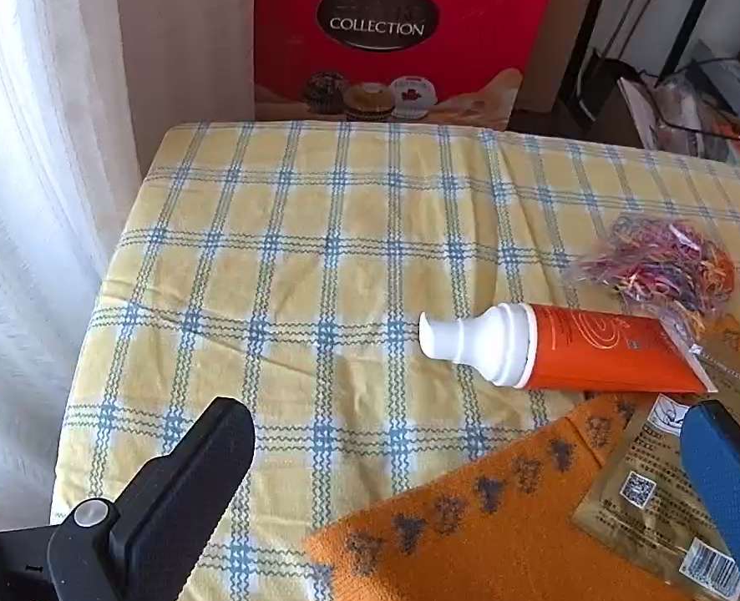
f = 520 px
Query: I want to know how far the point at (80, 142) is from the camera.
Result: 22.0 cm.
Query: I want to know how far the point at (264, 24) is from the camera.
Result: 44.3 cm.
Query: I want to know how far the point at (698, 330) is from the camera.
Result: 19.8 cm.
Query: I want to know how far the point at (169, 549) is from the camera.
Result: 7.6 cm.
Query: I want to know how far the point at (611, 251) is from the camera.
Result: 23.1 cm.
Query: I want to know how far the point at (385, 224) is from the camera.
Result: 25.0 cm.
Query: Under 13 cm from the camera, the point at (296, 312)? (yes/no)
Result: No.
